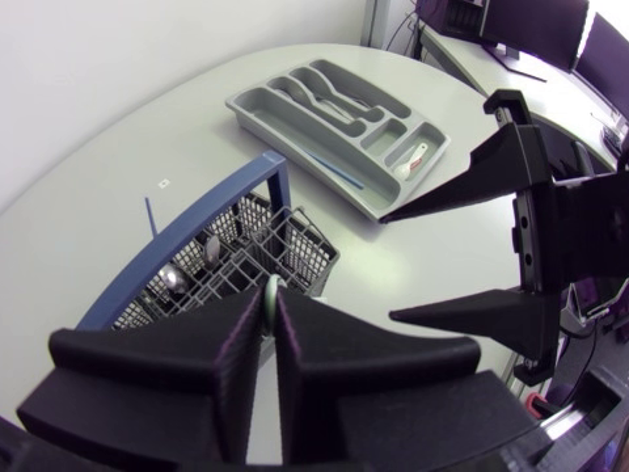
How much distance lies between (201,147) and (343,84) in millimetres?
350

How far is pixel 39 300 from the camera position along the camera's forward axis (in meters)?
0.313

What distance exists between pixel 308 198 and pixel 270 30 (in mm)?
634

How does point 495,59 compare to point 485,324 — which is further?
point 495,59

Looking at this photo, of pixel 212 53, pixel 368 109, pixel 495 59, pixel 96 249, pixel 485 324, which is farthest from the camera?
pixel 495 59

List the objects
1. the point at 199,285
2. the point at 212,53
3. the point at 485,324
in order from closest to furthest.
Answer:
the point at 485,324 → the point at 199,285 → the point at 212,53

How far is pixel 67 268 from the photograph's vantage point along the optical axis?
0.350 m

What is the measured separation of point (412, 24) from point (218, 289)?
4.940 ft

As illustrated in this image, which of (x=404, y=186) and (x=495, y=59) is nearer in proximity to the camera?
(x=404, y=186)

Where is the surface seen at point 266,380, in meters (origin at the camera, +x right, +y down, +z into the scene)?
(-0.052, 0.174, 0.322)

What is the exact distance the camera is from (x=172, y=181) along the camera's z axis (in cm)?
45.4

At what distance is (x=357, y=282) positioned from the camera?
400mm

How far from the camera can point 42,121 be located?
37.4 cm

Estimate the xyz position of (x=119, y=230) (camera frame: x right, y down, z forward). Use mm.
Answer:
(-306, -5, 398)

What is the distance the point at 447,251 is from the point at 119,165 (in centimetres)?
59.7

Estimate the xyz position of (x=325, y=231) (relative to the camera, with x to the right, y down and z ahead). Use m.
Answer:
(0.016, -0.007, 0.436)

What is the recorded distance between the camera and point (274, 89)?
0.553 meters

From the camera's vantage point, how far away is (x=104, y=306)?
141 mm

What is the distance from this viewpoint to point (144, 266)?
0.505 ft

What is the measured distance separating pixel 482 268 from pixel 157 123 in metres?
0.673

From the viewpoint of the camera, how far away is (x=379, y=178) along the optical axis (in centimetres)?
47.2

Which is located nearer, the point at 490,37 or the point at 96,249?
the point at 96,249

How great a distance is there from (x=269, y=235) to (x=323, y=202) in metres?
0.194
